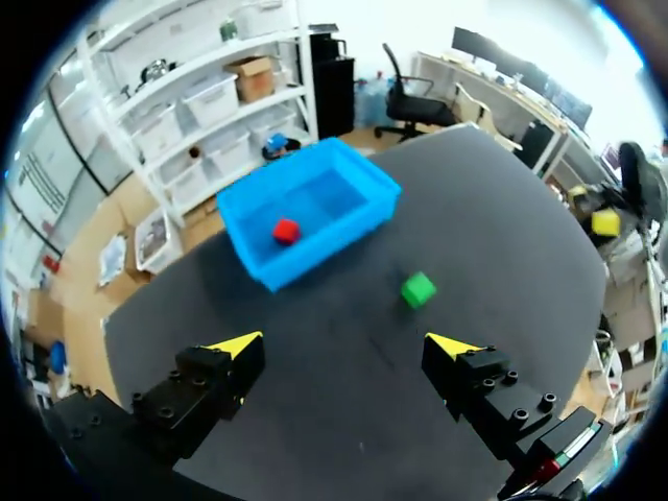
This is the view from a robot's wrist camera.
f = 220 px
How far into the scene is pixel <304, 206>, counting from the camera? 364 mm
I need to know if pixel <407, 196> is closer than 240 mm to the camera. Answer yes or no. no
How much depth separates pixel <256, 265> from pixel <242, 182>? 65 mm
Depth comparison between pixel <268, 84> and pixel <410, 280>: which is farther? pixel <268, 84>
